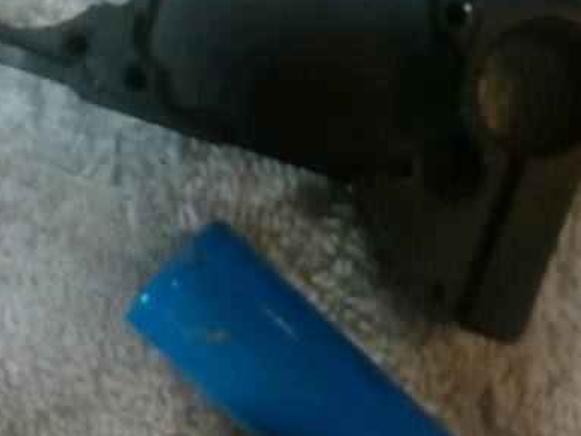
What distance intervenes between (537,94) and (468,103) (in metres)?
0.013

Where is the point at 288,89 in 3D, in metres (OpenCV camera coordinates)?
(0.000, -0.016, 0.112)

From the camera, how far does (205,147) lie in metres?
0.114

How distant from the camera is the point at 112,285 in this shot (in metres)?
0.117

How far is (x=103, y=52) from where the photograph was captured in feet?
0.358

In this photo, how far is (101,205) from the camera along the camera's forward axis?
4.57 inches

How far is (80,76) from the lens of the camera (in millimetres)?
114

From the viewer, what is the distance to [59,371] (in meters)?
0.119

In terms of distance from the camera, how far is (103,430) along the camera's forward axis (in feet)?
0.391

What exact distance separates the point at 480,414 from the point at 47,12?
0.074m

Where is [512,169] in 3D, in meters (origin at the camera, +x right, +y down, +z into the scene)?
(0.027, -0.006, 0.110)

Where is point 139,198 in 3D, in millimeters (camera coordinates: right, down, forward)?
(-19, -2, 115)

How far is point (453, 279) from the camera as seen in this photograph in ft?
0.365

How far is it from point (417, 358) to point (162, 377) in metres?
0.033

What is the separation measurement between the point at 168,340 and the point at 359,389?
0.080 feet

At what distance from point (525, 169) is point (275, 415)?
0.139 feet

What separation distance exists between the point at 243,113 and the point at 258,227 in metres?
0.014

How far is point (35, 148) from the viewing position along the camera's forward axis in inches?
4.57
